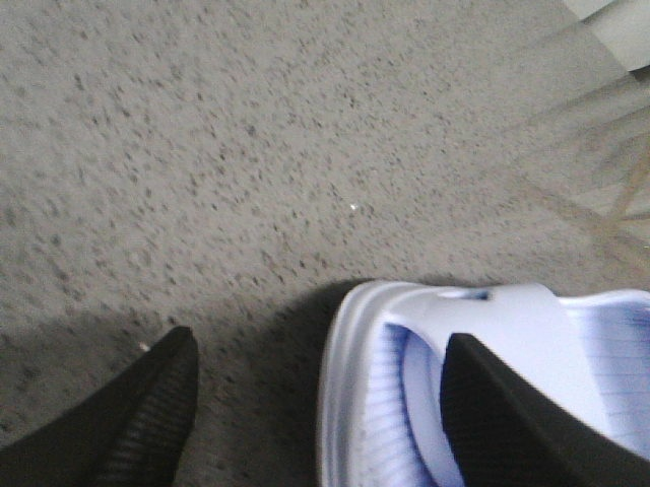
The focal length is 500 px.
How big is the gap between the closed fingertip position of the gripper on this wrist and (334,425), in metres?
0.040

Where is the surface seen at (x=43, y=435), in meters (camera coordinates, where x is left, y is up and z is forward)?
(0.039, -0.029, 0.070)

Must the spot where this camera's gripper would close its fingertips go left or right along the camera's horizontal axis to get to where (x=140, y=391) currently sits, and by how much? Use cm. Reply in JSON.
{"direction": "left", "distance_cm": 3.0}

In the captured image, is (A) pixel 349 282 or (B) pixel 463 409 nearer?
(B) pixel 463 409

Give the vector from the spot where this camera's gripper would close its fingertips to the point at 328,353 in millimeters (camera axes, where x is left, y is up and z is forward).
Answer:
(-1, -8, 42)

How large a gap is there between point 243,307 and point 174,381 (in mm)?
79

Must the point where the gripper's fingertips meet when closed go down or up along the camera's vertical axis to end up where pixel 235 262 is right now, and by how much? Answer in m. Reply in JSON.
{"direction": "up", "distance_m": 0.019}

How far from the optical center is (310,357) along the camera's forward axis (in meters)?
0.186

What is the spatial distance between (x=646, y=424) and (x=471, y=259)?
126mm

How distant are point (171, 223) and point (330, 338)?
63 mm

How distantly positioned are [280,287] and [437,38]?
0.711ft

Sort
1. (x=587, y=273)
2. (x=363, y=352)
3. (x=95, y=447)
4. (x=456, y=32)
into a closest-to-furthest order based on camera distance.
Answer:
(x=95, y=447) → (x=363, y=352) → (x=456, y=32) → (x=587, y=273)

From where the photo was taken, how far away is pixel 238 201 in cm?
18.3

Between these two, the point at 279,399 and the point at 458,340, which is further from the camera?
the point at 279,399

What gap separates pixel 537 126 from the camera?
1.324 feet

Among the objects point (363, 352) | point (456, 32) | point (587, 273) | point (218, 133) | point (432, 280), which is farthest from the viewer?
point (587, 273)

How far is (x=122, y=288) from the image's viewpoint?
146mm

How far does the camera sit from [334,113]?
0.233 meters

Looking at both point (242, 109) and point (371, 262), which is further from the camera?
point (371, 262)

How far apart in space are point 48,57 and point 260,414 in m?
0.128

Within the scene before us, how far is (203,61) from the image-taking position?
7.43 inches

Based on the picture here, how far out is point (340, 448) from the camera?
14.3 cm

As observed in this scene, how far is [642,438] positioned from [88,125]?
11.84 inches

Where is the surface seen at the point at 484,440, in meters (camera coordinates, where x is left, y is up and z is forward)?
(-0.029, -0.040, 0.092)

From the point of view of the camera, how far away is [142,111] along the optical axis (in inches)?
6.53

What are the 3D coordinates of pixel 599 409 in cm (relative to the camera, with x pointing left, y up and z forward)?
(-12.1, -8.2, 22.4)

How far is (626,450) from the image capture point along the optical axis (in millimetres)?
71
